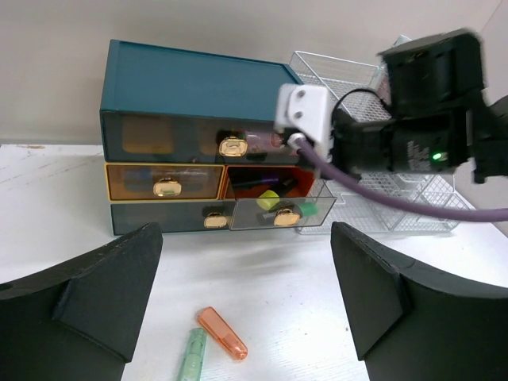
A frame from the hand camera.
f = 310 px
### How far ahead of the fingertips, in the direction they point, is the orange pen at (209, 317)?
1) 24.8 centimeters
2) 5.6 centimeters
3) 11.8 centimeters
2)

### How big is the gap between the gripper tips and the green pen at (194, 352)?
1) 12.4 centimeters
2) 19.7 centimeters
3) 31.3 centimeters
3)

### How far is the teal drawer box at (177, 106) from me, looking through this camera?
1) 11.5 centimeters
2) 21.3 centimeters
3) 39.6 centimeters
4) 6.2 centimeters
3)

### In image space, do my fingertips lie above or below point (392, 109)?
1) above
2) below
2)

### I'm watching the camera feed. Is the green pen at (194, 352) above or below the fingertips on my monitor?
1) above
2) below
2)

